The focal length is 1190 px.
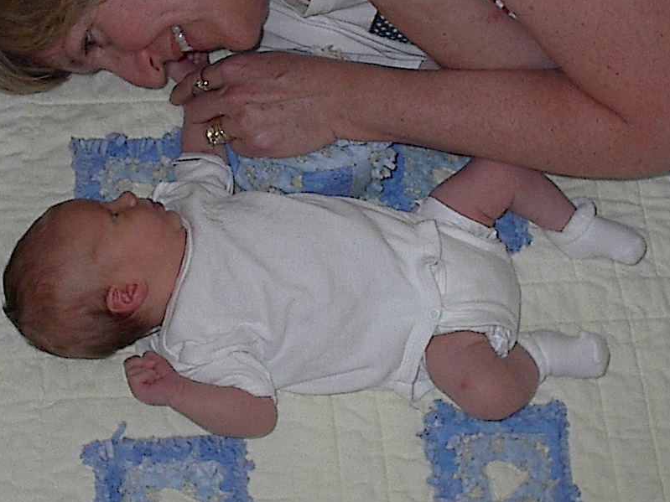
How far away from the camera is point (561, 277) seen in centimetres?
130

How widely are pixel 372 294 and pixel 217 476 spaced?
0.78 ft

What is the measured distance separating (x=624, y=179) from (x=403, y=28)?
12.5 inches

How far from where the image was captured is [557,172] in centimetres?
115

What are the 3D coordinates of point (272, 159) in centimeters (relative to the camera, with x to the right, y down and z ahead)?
(-7, -10, 127)

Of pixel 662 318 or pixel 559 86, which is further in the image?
pixel 662 318

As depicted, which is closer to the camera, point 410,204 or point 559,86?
point 559,86

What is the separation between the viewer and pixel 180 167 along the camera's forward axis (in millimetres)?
1273

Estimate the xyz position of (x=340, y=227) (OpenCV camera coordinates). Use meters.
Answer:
(0.00, -0.02, 1.20)

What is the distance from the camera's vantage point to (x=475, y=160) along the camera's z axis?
1.26 metres

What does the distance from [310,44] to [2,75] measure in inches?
12.9

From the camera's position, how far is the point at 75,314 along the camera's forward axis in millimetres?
1148

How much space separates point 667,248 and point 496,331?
0.25 metres

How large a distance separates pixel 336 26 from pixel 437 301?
0.31m

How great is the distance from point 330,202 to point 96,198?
0.25 m

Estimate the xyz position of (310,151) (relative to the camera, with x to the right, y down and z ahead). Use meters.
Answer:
(-0.03, -0.10, 1.25)

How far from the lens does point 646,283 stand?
131 cm

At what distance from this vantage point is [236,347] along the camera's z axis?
3.83ft

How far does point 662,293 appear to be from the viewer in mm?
1305

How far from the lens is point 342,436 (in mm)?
1225
